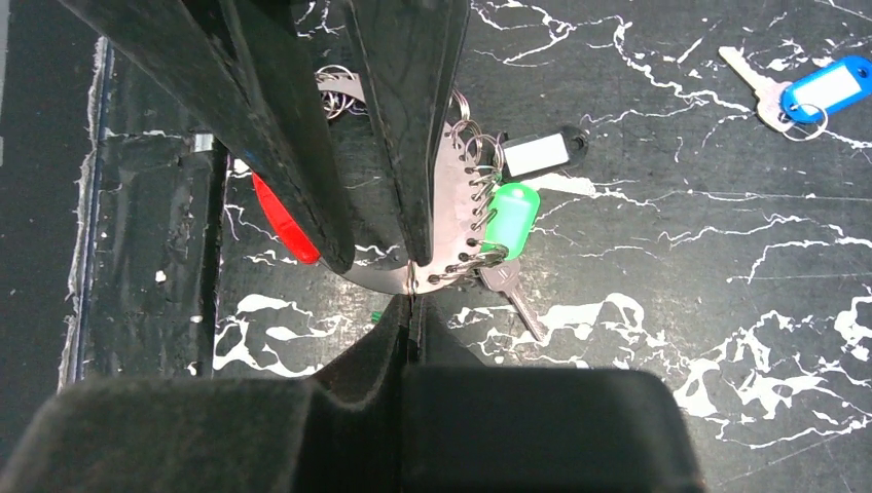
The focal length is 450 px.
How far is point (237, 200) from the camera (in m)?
0.231
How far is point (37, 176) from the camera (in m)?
0.236
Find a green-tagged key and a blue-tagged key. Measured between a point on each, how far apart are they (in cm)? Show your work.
Green-tagged key: at (516, 197), depth ≈ 19.9 cm
Blue-tagged key: at (837, 86), depth ≈ 21.9 cm
Difference in the image plane ≈ 17.3 cm
Depth difference = 21.9 - 19.9 = 2.0 cm
Total distance = √(difference in the image plane² + depth difference²) = √(17.3² + 2.0²) = 17.4 cm
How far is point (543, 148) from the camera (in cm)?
22.3
